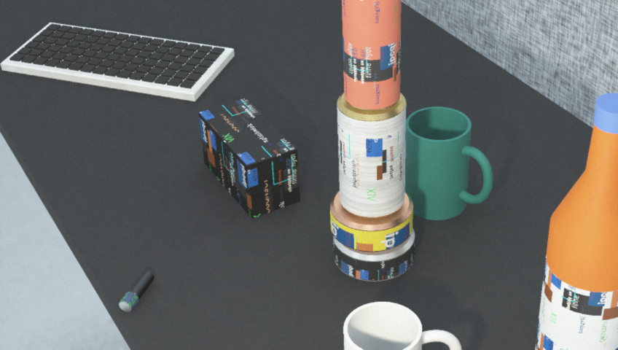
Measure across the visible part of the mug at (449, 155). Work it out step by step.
Real size ≈ 12.1 cm
Opposite edges: (449, 108), (449, 218)
Size in pixels = 218 - 108 = 110 px
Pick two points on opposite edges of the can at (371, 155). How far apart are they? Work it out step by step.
Real size ≈ 6.4 cm
Opposite edges: (339, 155), (404, 155)
Size in pixels = 404 - 339 = 65 px
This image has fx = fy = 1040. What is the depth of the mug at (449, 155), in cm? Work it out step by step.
Depth = focal length * real size / size in pixels = 1040 * 12.1 / 110 = 114.4 cm
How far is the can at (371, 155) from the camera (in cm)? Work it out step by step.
Depth = focal length * real size / size in pixels = 1040 * 6.4 / 65 = 102.4 cm
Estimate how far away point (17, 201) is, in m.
2.42
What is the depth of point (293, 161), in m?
1.15
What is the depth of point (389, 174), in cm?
101.3
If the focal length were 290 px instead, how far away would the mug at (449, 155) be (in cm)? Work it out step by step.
Depth = focal length * real size / size in pixels = 290 * 12.1 / 110 = 31.9 cm
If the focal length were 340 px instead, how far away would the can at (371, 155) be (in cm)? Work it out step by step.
Depth = focal length * real size / size in pixels = 340 * 6.4 / 65 = 33.5 cm
